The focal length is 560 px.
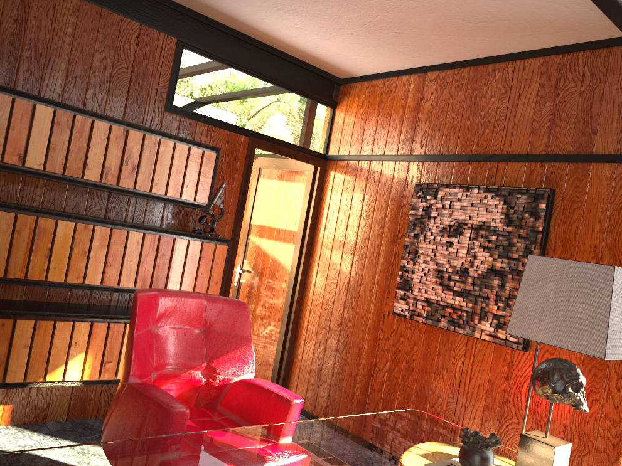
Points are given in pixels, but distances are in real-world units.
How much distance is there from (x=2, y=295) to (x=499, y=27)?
300cm

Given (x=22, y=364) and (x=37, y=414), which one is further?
(x=37, y=414)

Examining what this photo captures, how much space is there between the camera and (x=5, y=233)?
2.65m

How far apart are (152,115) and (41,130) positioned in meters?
0.80

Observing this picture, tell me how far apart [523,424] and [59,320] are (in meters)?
2.26

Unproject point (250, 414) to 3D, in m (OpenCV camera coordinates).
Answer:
(-0.26, 0.76, 2.34)

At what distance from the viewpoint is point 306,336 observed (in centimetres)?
425

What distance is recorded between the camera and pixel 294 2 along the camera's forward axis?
310 cm

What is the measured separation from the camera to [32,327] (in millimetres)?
2778

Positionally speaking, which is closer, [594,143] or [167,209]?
[594,143]

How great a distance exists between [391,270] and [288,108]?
1415mm

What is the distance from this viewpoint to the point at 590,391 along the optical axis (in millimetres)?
2702

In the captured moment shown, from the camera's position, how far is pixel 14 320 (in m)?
2.75

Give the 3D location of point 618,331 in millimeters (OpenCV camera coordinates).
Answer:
(925, 296, 1677)

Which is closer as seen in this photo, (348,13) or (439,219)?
(348,13)

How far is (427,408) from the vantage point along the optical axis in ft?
11.0

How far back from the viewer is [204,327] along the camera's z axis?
2.55m

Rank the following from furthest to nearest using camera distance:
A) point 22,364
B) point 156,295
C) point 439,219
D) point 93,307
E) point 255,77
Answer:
point 255,77 → point 439,219 → point 93,307 → point 22,364 → point 156,295

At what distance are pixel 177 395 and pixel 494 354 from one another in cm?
172

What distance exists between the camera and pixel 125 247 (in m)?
3.06

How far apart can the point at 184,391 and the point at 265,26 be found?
2287mm

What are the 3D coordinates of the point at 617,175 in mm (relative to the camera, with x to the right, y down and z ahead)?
(1512, -285, 2749)

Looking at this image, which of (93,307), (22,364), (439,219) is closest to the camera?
(22,364)
